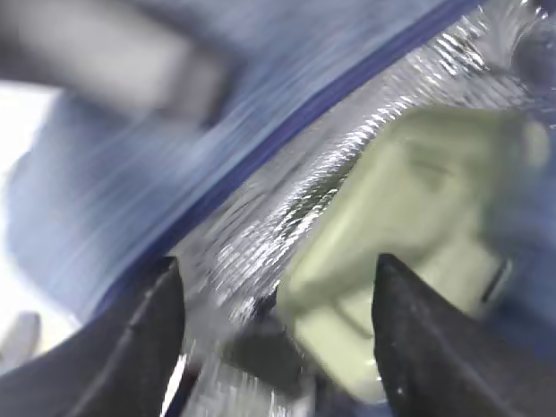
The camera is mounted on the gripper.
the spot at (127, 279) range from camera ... 115mm.
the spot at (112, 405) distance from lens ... 73mm.
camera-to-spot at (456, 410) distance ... 69mm.
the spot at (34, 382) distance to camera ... 66mm.
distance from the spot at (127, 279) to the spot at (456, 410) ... 82mm.
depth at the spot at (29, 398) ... 62mm.
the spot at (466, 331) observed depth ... 82mm.
